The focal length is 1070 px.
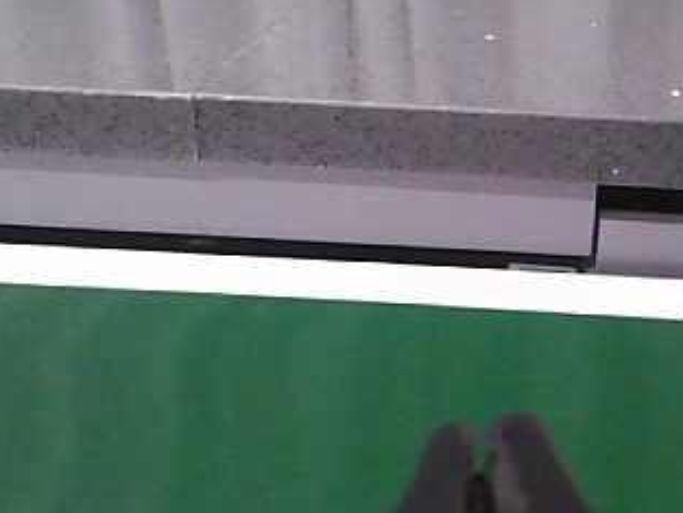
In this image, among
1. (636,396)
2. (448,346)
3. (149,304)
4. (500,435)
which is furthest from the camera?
(149,304)

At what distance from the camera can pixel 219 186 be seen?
61.7 centimetres

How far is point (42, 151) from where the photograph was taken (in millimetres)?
618

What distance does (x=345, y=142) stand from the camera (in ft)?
1.909

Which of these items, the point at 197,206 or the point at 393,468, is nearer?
the point at 393,468

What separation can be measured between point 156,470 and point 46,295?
0.417ft

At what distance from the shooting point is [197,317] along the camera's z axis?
417 millimetres

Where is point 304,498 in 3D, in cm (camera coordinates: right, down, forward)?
(-1.0, 6.9, 31.7)

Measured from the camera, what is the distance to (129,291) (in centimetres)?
43.7

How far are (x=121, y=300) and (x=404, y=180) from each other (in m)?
0.210

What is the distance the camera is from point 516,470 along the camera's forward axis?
98 mm

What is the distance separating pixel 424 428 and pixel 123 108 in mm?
320

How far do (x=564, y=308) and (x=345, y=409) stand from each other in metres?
0.231

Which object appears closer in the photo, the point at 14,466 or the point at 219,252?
the point at 14,466

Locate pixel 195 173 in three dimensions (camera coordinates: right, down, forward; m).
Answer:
(-0.081, -0.047, 0.615)

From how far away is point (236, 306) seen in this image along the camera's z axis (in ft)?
1.388

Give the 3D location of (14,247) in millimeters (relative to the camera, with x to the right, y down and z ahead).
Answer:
(-183, -6, 640)

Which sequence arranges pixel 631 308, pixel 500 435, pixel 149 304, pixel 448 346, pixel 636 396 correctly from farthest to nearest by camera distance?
pixel 631 308 → pixel 149 304 → pixel 448 346 → pixel 636 396 → pixel 500 435

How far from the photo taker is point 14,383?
1.251 feet

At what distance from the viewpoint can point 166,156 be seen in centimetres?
60.6

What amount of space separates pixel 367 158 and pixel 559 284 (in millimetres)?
126

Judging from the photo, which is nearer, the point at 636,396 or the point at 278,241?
the point at 636,396

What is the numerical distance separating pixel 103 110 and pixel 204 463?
0.313 m
